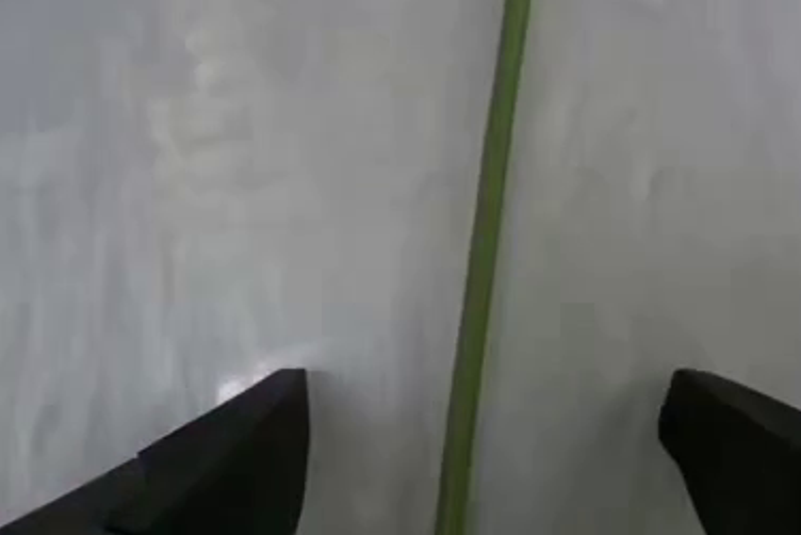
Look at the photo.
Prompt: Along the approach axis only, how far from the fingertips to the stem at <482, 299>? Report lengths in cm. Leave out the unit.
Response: 0.6

